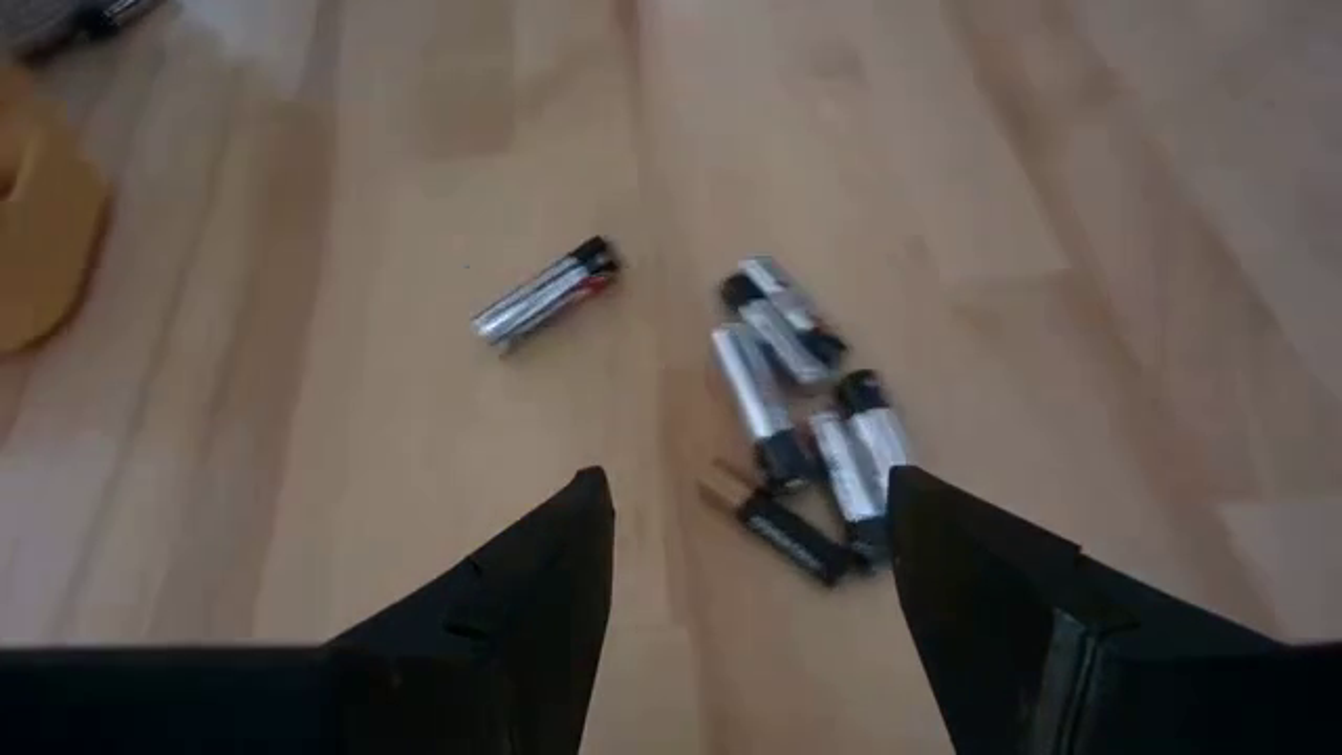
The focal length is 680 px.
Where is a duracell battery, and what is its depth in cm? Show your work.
Position in the image: (770, 523)
Edges: (704, 472), (843, 573)
Size in the image = √((843 - 704)² + (573 - 472)²) = 172 px
True size ≈ 4.4 cm
Depth = focal length × true size / size in the image = 680 × 4.4 / 172 = 17.4 cm
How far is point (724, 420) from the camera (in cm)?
19.3
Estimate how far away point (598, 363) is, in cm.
20.5
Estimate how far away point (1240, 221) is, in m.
0.219
